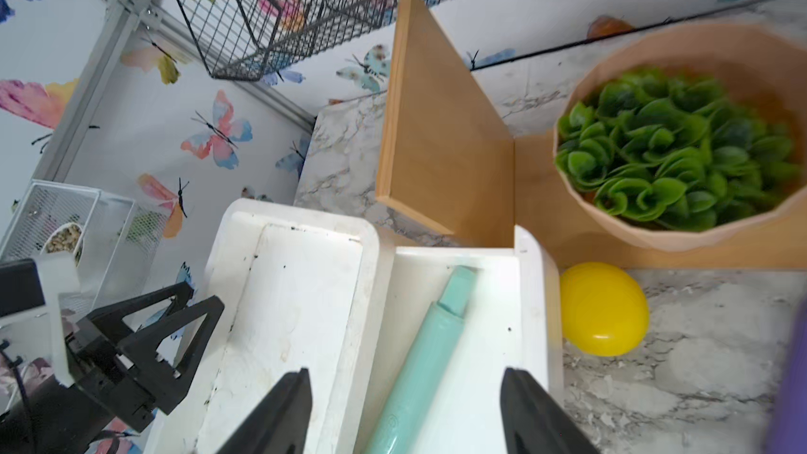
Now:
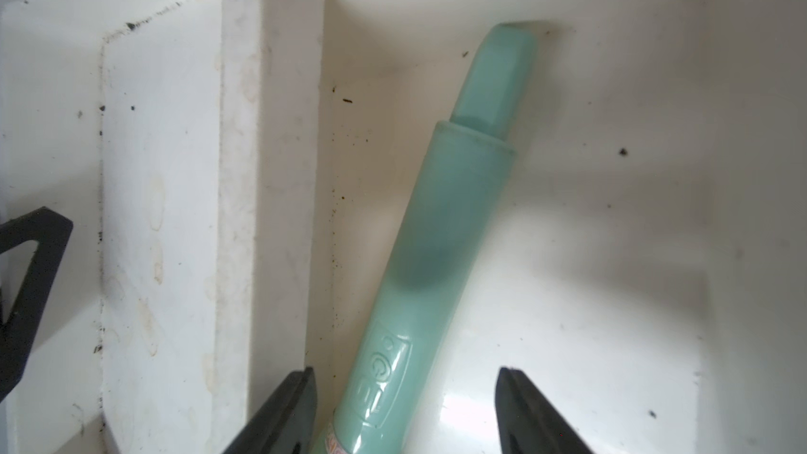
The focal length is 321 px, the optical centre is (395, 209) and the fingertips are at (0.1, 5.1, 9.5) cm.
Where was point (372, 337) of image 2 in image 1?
[390, 405]
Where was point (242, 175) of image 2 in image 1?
[359, 322]
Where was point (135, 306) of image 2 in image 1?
[257, 373]
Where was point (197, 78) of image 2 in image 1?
[334, 270]
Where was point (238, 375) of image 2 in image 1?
[341, 405]
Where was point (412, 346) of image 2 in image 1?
[410, 415]
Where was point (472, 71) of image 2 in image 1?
[449, 285]
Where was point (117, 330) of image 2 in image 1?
[233, 388]
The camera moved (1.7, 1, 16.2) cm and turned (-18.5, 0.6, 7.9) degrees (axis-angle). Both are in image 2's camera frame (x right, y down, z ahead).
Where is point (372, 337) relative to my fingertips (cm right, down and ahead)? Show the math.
In image 1: (390, 405)
Lens distortion: small, but non-square pixels can throw off triangulation
Estimated depth ≈ 13.1 cm
Right of the camera ≈ -0.9 cm
Down from the camera ≈ 4.9 cm
From the fingertips = (right, down, depth) - fingertips = (-0.9, 4.9, 13.1) - (0.1, 5.1, 9.5) = (-1.0, -0.2, 3.6) cm
Between the fingers? no
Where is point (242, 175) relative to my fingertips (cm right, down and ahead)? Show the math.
In image 1: (359, 322)
Lens distortion: small
With the camera's turn undone = (359, 322) rotated by (18.5, -0.6, -7.9) degrees = (366, 218)
Shift in x = 366 - 242 = 124 px
Pixels from centre = 366 - 395 = -29 px
Depth = (focal length * move right - pixels from centre * move ahead) / shift = (321 * 1.7 - (-29) * 16.2) / 124 = (545.7 - (-469.8)) / 124 = 1015.5 / 124 = 8.2 cm
Right of the camera = (x - centre x) * depth / focal length = (242 - 395) * 8.2 / 321 = -3.9 cm
Down from the camera = (y - centre y) * depth / focal length = (175 - 209) * 8.2 / 321 = -0.9 cm
From the fingertips = (right, down, depth) - fingertips = (-3.9, -0.9, 8.2) - (0.1, 5.1, 9.5) = (-4.0, -6.0, -1.3) cm
Between the fingers? no
